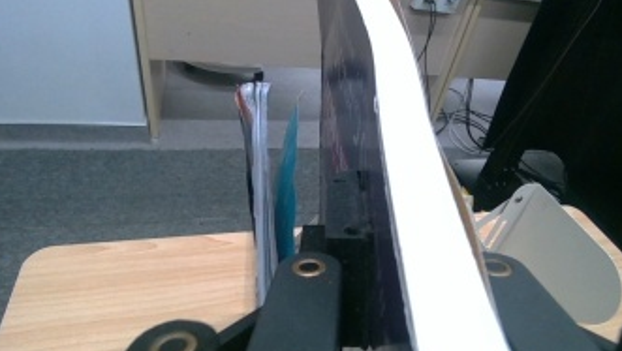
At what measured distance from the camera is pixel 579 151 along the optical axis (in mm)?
1527

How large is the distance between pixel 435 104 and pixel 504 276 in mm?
1832

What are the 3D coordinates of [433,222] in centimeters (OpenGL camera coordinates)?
(2.0, -0.8, -6.4)

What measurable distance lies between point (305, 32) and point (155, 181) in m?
0.75

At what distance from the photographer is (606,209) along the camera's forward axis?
4.539 feet

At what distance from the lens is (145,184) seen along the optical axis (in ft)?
4.77

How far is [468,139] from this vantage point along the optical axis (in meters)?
1.97

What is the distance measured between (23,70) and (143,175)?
49.0 cm

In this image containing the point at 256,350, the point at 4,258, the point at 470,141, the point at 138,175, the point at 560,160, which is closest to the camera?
the point at 256,350

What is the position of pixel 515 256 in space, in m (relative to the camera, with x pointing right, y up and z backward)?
(0.231, -0.091, -0.441)

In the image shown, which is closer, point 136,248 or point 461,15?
point 136,248

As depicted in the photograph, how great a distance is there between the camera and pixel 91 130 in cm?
155.7

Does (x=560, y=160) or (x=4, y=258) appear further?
(x=560, y=160)

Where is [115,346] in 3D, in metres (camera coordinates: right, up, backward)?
(-0.185, -0.163, -0.396)

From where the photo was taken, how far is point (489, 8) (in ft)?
5.04

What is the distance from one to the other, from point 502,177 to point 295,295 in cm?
177.3

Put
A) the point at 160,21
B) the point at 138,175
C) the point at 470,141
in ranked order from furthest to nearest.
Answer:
the point at 470,141
the point at 138,175
the point at 160,21

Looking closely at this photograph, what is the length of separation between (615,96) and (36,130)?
2073 millimetres

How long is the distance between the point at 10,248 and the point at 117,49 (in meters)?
0.68

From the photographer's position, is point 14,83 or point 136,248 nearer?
point 136,248

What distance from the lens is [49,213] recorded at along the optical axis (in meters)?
1.31

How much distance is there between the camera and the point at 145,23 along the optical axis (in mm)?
1350

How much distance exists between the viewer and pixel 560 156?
5.235 ft
